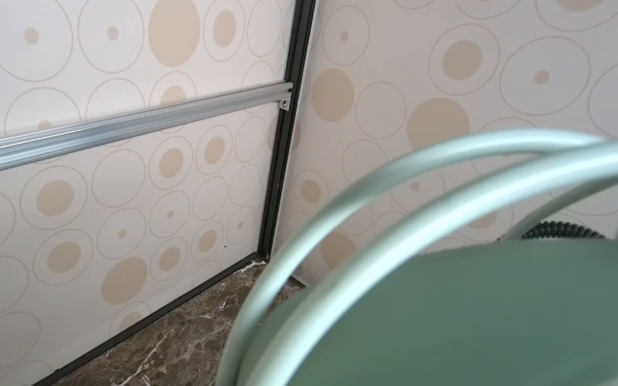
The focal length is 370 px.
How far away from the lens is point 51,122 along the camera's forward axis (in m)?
0.466

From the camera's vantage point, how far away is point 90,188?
55.6 cm

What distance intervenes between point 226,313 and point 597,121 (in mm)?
705

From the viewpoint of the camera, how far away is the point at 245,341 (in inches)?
3.37

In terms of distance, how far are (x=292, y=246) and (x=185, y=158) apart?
669 mm

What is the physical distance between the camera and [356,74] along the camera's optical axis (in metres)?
0.805

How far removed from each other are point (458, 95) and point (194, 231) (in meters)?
0.570

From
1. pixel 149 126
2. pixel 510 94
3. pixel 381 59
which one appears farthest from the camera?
pixel 381 59

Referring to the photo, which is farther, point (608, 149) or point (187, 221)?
point (187, 221)

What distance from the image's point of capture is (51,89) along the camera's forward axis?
17.70 inches

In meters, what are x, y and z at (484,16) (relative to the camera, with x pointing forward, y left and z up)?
(0.671, -0.263, 0.257)

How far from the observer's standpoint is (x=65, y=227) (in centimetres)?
54.5

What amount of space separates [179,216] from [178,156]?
133 millimetres

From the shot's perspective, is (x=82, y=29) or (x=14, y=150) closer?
(x=14, y=150)

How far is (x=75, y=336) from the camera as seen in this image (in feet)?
2.090

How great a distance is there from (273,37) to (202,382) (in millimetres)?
658

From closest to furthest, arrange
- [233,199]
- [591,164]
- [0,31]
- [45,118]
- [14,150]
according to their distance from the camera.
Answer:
[591,164] → [0,31] → [14,150] → [45,118] → [233,199]

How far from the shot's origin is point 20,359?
21.79 inches

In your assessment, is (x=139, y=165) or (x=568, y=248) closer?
(x=568, y=248)

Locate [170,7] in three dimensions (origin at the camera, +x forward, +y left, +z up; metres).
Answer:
(0.562, 0.219, 0.273)

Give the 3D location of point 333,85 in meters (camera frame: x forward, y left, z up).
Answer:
(0.839, -0.043, 0.215)

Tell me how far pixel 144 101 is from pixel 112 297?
379 mm

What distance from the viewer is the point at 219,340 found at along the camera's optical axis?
75.1 cm
